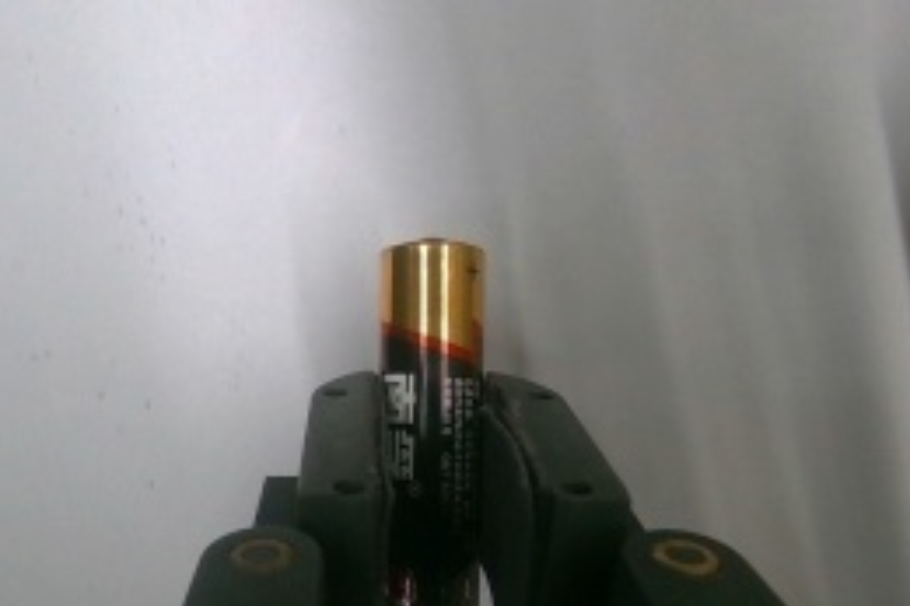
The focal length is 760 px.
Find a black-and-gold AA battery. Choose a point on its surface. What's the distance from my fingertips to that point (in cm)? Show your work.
Where the fingertips would meet: at (429, 464), depth ≈ 11.2 cm
Black-and-gold AA battery: at (428, 267), depth ≈ 8.4 cm
Forward = object depth - fingertip depth = 8.4 - 11.2 = -2.8 cm
Right of the fingertips ≈ -0.2 cm
Down from the fingertips ≈ -2.3 cm
Straight-line distance = √(forward² + right² + down²) = √((-2.8)² + (-0.2)² + (-2.3)²) = 3.6 cm
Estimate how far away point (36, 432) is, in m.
0.132
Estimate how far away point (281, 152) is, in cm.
12.9
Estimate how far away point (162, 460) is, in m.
0.132
